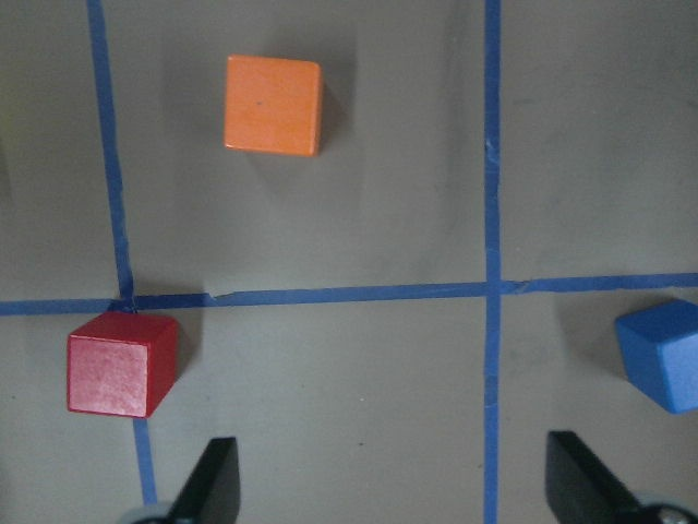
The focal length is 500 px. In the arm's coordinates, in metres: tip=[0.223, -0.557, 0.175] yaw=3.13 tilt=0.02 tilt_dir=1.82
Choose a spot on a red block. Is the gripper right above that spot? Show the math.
Red block: pixel (122, 355)
Where the gripper would land: (368, 317)
Gap right in the picture ~ -0.145 m
Gap up in the picture ~ -0.010 m
Picture right, in the arm's axes = (cos(yaw), sin(yaw)) = (cos(3.13), sin(3.13)) = (-1.000, 0.012)
Picture up, in the arm's axes = (-sin(yaw), cos(yaw)) = (-0.012, -1.000)
Move = gap right * picture right + gap up * picture up = -0.145 * (-1.000, 0.012) + (-0.010) * (-0.012, -1.000) = (0.145, 0.008) m
New position = tip + move = (0.223, -0.557) + (0.145, 0.008) = (0.368, -0.549) m
Distance to move = sqrt(0.145**2 + 0.008**2) = 0.145 m
Lined up (within 0.02 m)? 0.145 >= 0.02, so no
